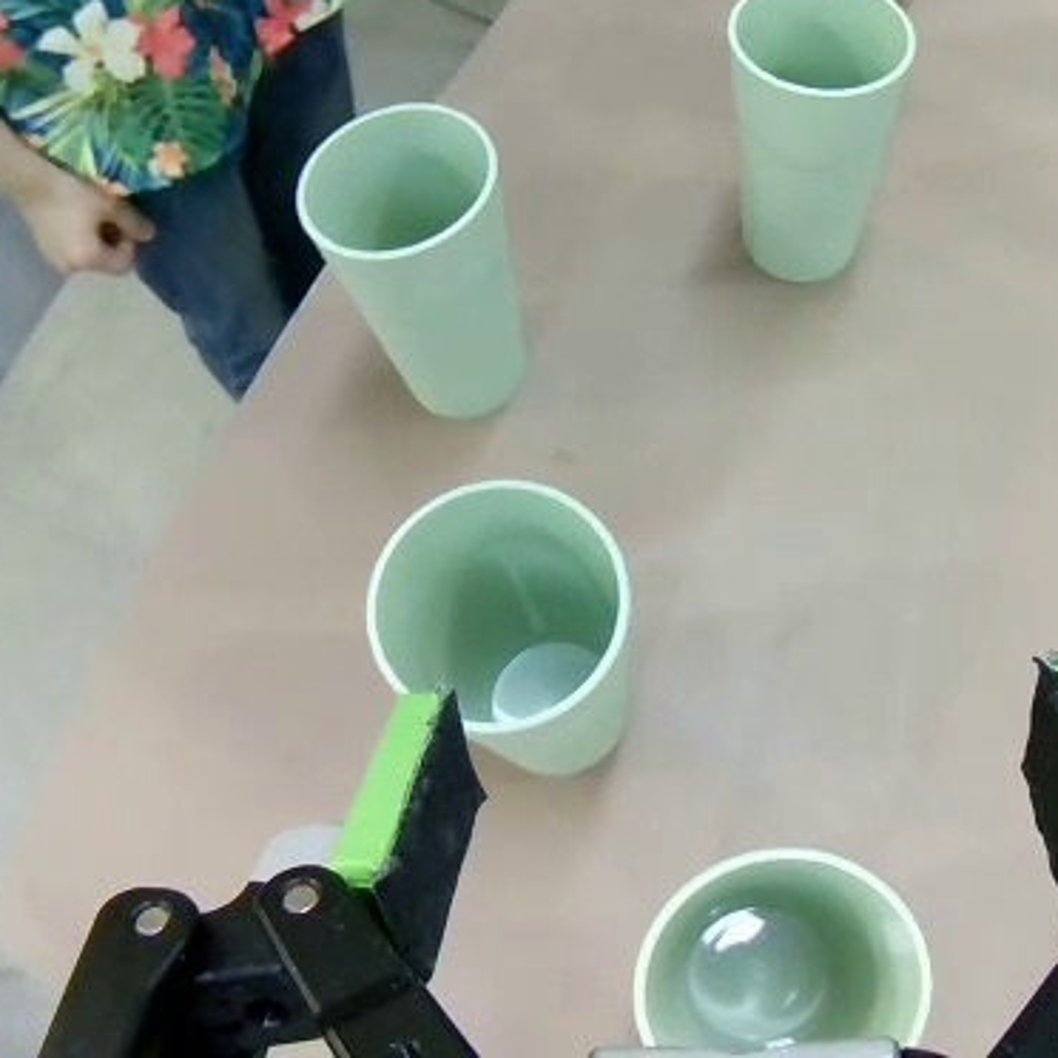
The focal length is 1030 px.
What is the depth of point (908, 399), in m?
0.55
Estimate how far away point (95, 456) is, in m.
1.63
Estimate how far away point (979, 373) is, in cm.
55.3
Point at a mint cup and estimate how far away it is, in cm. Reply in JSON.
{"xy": [820, 46], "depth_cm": 51.7}
